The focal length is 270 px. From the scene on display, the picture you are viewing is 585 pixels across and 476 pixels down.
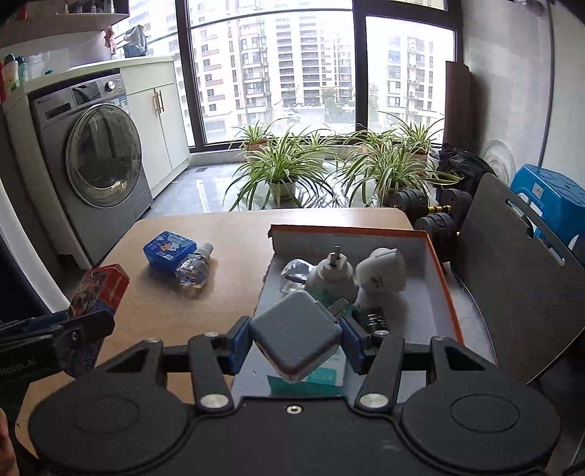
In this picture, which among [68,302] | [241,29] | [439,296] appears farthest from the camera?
[241,29]

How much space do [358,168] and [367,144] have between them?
0.23 m

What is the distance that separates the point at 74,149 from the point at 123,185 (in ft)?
1.10

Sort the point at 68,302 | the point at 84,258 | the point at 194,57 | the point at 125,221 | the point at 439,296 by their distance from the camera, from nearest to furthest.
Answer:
the point at 439,296
the point at 68,302
the point at 84,258
the point at 125,221
the point at 194,57

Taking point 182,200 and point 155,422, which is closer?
point 155,422

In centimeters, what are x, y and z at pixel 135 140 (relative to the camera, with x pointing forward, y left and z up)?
(111.7, 79.9, 58.9)

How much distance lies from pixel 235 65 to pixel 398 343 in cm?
201.6

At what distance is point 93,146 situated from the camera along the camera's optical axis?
2.863 ft

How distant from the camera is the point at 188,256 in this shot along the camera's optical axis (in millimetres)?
381

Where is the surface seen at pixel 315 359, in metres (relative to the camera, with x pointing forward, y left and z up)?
(0.115, -0.009, -0.045)

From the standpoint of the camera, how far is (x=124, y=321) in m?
0.33

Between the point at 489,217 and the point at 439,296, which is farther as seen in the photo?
the point at 489,217

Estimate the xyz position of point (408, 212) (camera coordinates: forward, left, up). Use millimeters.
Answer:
(973, -434, 170)

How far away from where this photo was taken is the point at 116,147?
1.01m

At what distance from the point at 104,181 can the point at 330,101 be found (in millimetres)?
1473

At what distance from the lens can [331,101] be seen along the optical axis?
1.64m

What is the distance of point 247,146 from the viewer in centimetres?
157.5

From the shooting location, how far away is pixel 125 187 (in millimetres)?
1090

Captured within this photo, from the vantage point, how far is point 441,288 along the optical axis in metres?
0.28

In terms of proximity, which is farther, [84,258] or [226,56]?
[226,56]

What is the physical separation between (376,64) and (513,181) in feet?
4.32

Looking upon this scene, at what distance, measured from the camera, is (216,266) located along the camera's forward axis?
0.40m

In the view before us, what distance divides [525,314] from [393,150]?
35.10 inches
